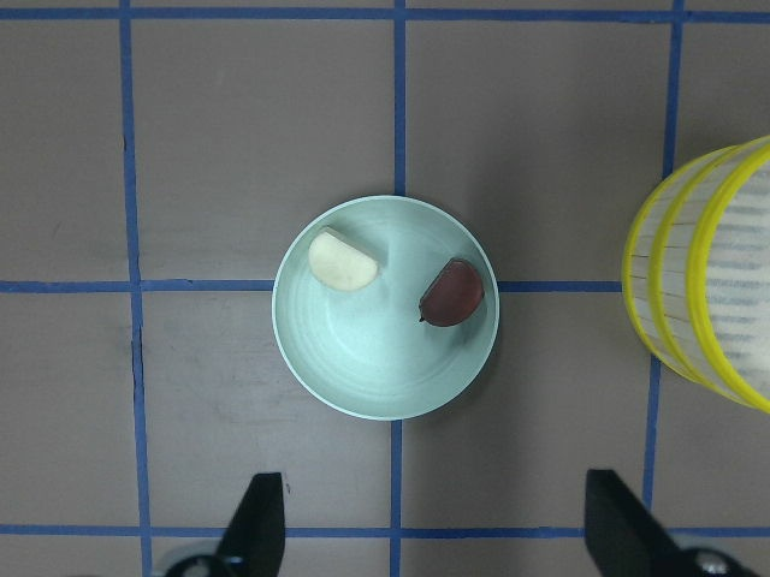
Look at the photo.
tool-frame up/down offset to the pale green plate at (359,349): 35 millimetres down
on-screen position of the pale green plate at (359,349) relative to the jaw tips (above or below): above
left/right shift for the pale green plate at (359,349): 40 millimetres to the left
